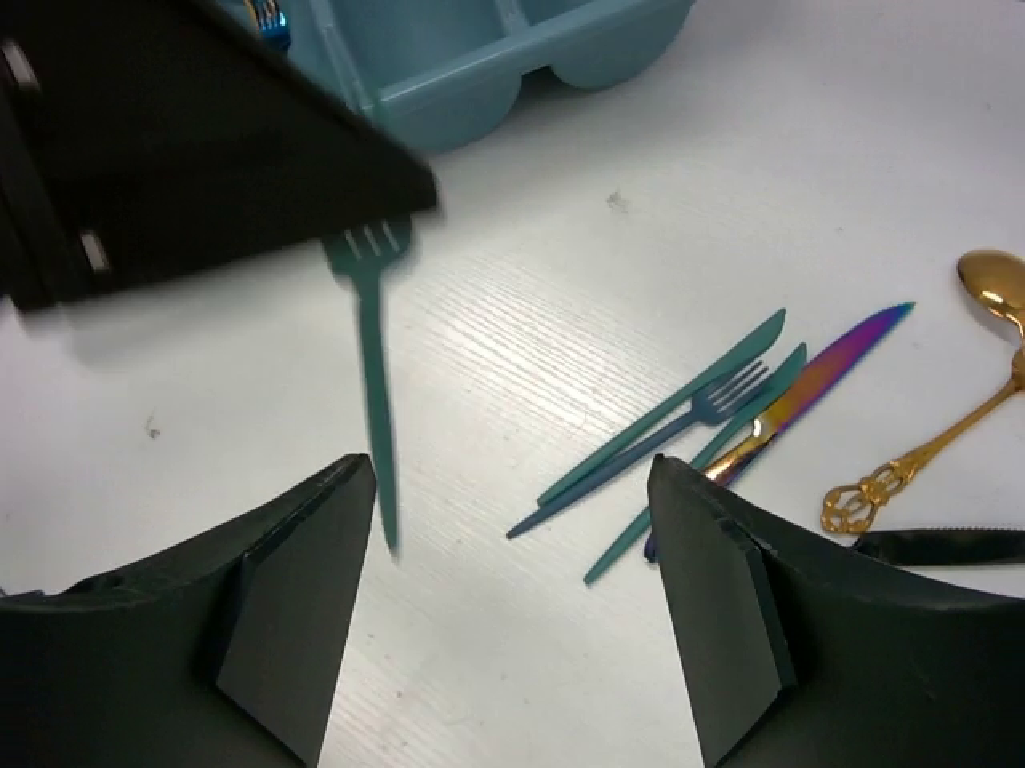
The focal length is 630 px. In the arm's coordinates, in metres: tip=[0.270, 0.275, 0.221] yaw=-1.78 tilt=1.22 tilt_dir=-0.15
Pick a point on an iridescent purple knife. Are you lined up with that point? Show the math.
Iridescent purple knife: at (833, 370)
Spot straight below the gripper: (580, 554)
Offset right in the picture ≈ 0.150 m
Offset up in the picture ≈ 0.098 m
Picture right, in the arm's axes = (cos(yaw), sin(yaw)) = (cos(-1.78), sin(-1.78)) = (-0.208, -0.978)
Picture up, in the arm's axes = (-sin(yaw), cos(yaw)) = (0.978, -0.208)
Move = offset right × picture right + offset up × picture up = 0.150 × (-0.208, -0.978) + 0.098 × (0.978, -0.208) = (0.065, -0.167) m
New position = tip + move = (0.270, 0.275) + (0.065, -0.167) = (0.335, 0.108) m
Length of the move = √(0.065² + (-0.167)²) = 0.179 m
Lined up (within 0.02 m)? 0.179 ≥ 0.02, so no
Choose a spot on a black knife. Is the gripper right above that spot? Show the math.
Black knife: at (945, 548)
Spot straight below the gripper: (580, 554)
Offset right in the picture ≈ 0.187 m
Offset up in the picture ≈ -0.002 m
Picture right, in the arm's axes = (cos(yaw), sin(yaw)) = (cos(-1.78), sin(-1.78)) = (-0.208, -0.978)
Picture up, in the arm's axes = (-sin(yaw), cos(yaw)) = (0.978, -0.208)
Move = offset right × picture right + offset up × picture up = 0.187 × (-0.208, -0.978) + (-0.002) × (0.978, -0.208) = (-0.041, -0.182) m
New position = tip + move = (0.270, 0.275) + (-0.041, -0.182) = (0.229, 0.093) m
Length of the move = √((-0.041)² + (-0.182)²) = 0.187 m
Lined up (within 0.02 m)? 0.187 ≥ 0.02, so no
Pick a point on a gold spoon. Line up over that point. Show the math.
Gold spoon: at (998, 288)
Spot straight below the gripper: (580, 554)
Offset right in the picture ≈ 0.244 m
Offset up in the picture ≈ 0.140 m
Picture right, in the arm's axes = (cos(yaw), sin(yaw)) = (cos(-1.78), sin(-1.78)) = (-0.208, -0.978)
Picture up, in the arm's axes = (-sin(yaw), cos(yaw)) = (0.978, -0.208)
Move = offset right × picture right + offset up × picture up = 0.244 × (-0.208, -0.978) + 0.140 × (0.978, -0.208) = (0.086, -0.268) m
New position = tip + move = (0.270, 0.275) + (0.086, -0.268) = (0.356, 0.007) m
Length of the move = √(0.086² + (-0.268)²) = 0.281 m
Lined up to begin with (within 0.02 m)? 0.281 ≥ 0.02, so no
